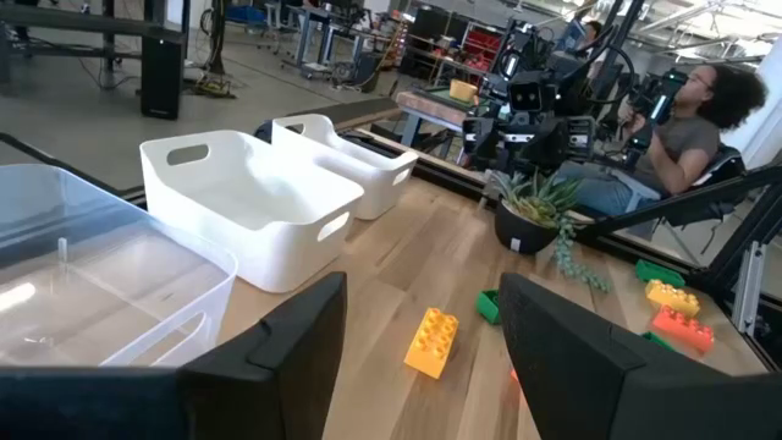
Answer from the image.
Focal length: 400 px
The breadth of the orange-yellow brick at pixel (x=433, y=341) is about 0.030 m.
Between the orange-yellow brick at pixel (x=433, y=341) and the red-orange block at pixel (x=679, y=325), the one more in the foreground is the orange-yellow brick.
